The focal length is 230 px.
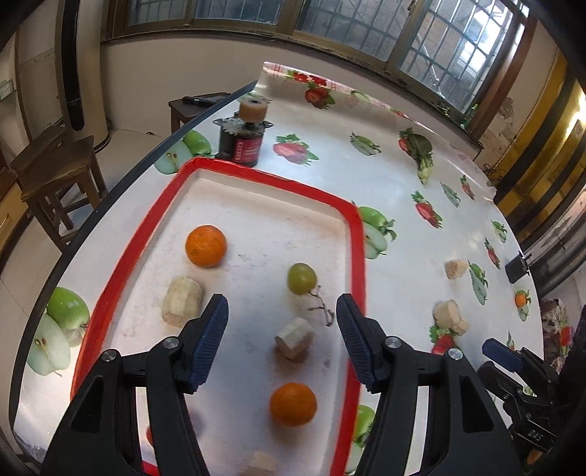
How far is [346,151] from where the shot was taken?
39.4 centimetres

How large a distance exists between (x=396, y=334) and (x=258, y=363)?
0.148 m

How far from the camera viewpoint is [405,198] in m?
0.357

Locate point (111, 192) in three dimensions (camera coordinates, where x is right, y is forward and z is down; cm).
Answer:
(-20.7, 21.3, -5.9)

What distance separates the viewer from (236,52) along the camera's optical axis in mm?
935

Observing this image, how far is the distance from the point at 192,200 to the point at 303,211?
0.130 meters

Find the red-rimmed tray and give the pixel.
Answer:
(358, 234)

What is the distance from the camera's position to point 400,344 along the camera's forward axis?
72 mm

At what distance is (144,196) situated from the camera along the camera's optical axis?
204 millimetres

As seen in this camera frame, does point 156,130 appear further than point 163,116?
Yes

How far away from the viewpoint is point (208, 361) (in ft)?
0.261

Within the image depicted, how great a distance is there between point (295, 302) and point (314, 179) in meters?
0.186

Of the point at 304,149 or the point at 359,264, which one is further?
the point at 304,149

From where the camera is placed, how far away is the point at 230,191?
25.6 cm

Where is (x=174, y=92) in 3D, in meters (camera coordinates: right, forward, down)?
(-0.729, 1.163, -1.006)

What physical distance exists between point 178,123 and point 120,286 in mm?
1170

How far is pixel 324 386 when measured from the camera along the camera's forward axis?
0.523ft

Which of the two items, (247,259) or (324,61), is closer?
(247,259)
